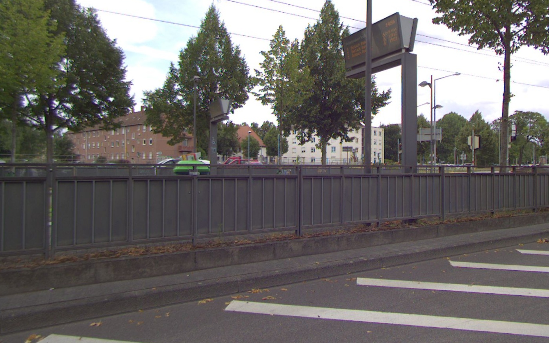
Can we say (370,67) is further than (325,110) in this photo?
No

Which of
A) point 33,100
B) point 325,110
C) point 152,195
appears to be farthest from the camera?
point 325,110

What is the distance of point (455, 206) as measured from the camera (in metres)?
6.74

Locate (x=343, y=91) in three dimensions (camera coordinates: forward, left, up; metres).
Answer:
(29.51, -5.34, 5.96)

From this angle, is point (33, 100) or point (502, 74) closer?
point (502, 74)

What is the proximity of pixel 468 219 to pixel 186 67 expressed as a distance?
22.8m

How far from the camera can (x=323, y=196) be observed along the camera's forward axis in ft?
18.2

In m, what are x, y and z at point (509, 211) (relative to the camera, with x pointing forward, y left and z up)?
(7.35, -4.69, -0.78)

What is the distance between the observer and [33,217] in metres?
4.13

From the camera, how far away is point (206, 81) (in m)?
27.9

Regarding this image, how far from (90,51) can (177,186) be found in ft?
71.0

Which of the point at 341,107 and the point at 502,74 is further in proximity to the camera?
the point at 341,107

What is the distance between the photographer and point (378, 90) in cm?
3370

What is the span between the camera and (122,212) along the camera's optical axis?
4.46m

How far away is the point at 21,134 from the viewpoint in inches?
2898

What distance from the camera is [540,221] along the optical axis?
24.1 ft

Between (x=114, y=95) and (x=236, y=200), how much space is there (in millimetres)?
21851

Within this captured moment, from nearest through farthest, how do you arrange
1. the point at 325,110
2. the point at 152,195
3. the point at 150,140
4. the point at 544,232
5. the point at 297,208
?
the point at 152,195
the point at 297,208
the point at 544,232
the point at 325,110
the point at 150,140

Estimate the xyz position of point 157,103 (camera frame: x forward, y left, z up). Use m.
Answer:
(26.41, 7.60, 4.34)

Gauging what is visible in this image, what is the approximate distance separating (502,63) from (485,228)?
12.0 feet

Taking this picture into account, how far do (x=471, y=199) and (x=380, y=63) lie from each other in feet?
9.81

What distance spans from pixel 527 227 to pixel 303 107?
2670 cm

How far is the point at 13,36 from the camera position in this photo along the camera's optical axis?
13.3 m
